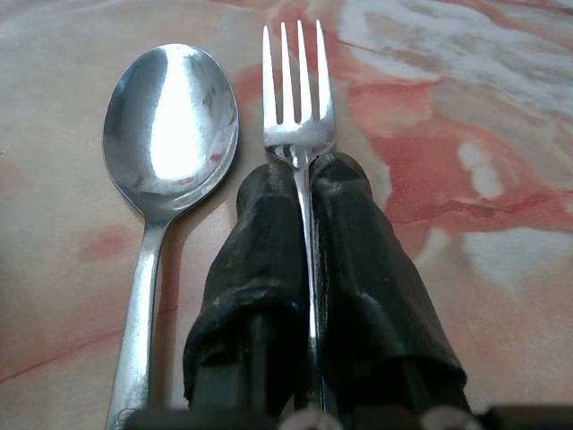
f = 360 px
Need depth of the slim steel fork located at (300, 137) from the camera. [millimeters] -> That's 123 mm.
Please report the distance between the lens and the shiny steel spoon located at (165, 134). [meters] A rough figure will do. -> Maybe 0.10 m.
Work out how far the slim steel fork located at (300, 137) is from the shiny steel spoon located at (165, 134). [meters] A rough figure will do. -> 0.04 m or so.
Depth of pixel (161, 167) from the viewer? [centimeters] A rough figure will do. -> It's roughly 10 cm from the lens.
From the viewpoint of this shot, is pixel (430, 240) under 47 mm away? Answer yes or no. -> No
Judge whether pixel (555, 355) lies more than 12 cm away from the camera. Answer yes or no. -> No
